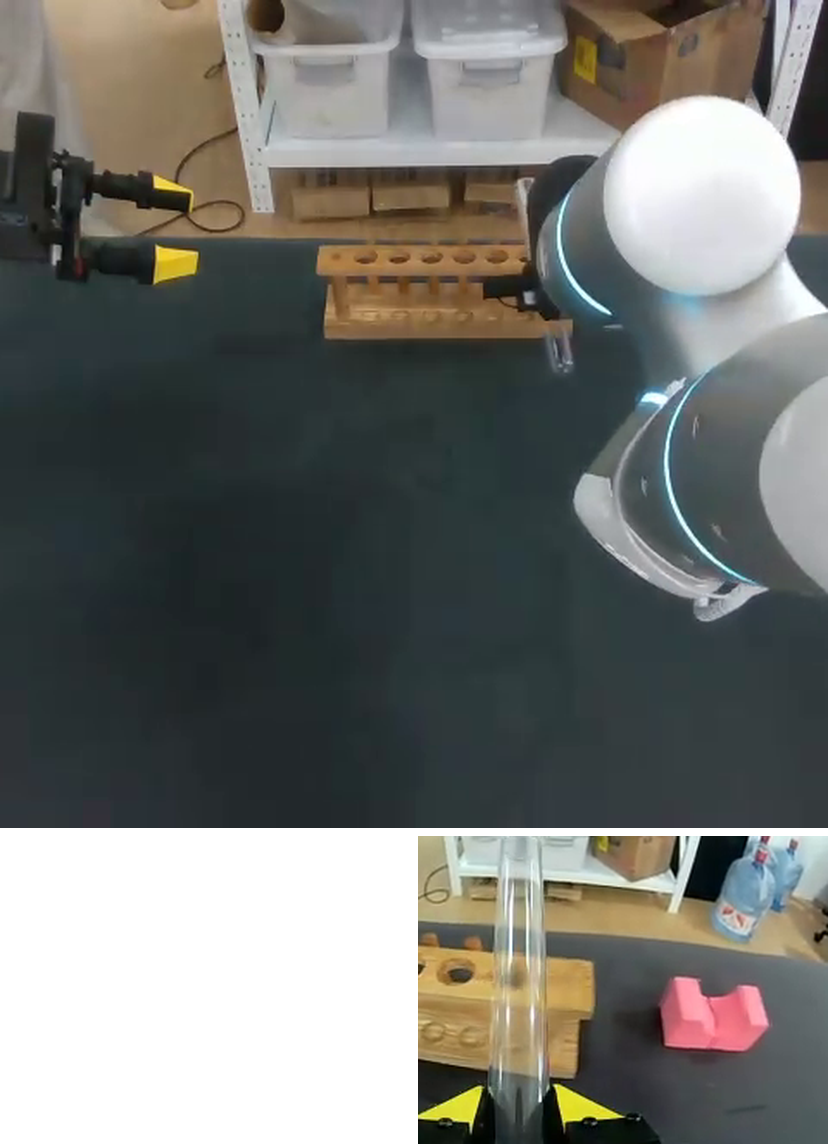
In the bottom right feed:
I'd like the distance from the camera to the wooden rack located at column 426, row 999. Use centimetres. Roughly 14.8 centimetres from the viewpoint.
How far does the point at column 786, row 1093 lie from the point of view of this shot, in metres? Somewhere near 0.259 metres.
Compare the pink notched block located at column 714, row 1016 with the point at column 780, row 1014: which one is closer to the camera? the pink notched block located at column 714, row 1016
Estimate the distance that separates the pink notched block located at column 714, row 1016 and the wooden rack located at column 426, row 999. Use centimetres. 21.8 centimetres
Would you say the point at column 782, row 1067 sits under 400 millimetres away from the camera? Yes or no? Yes.
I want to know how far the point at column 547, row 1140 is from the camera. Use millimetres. The point at column 547, row 1140 sits about 98 millimetres away.
